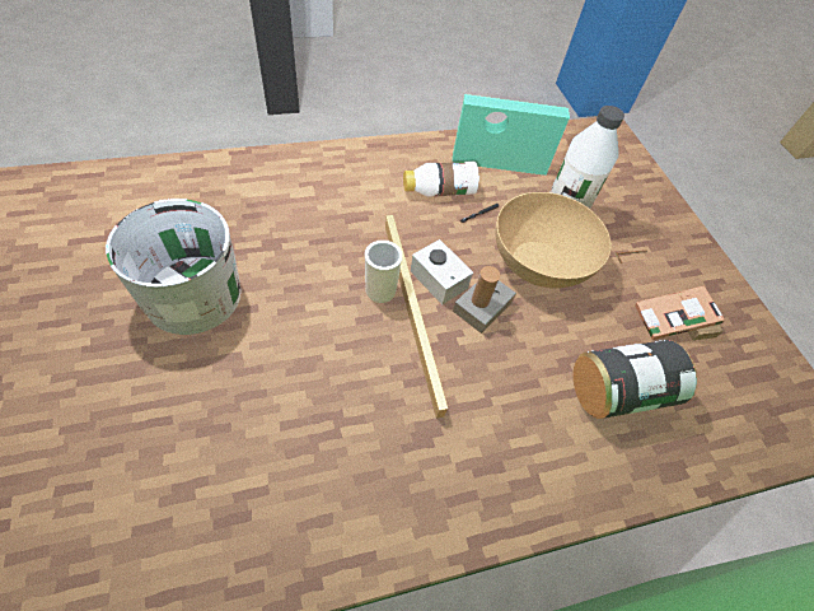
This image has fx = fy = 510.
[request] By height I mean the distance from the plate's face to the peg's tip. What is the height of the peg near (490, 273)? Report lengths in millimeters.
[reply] approx. 54 mm
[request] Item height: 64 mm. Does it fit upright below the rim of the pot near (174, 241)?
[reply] yep
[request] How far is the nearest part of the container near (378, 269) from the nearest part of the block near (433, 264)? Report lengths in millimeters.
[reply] approx. 30 mm
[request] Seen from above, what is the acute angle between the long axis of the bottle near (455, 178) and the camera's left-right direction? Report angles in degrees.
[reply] approx. 9 degrees
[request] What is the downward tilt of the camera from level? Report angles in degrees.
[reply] approx. 55 degrees
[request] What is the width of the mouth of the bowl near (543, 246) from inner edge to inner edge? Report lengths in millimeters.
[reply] approx. 146 mm
